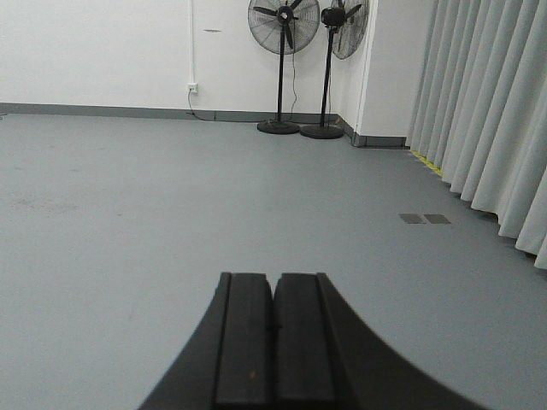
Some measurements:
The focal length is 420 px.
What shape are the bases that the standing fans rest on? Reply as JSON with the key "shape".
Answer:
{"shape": "round"}
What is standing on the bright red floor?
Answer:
The floor is grey, not red; two fans stand on it.
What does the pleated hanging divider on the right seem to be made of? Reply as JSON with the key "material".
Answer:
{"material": "fabric"}
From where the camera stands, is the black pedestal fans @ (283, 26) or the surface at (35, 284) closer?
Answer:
The surface at (35, 284)
